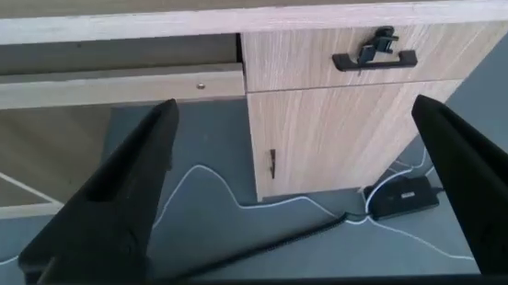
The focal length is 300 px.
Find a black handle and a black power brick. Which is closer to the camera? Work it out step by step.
Black handle: at (389, 64), depth ≈ 37.4 cm
Black power brick: at (401, 199), depth ≈ 96.6 cm
Compare the depths: 37.4 < 96.6
Closer to the camera: black handle
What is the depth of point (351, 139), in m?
0.585
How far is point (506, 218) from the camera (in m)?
0.072
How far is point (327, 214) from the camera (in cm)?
94.9
